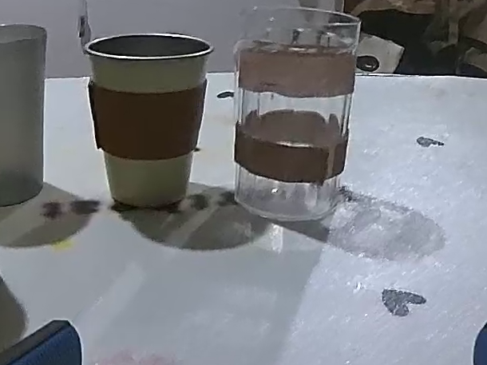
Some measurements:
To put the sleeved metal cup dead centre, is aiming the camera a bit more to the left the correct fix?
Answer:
Yes.
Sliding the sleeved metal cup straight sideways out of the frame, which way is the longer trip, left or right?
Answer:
Right.
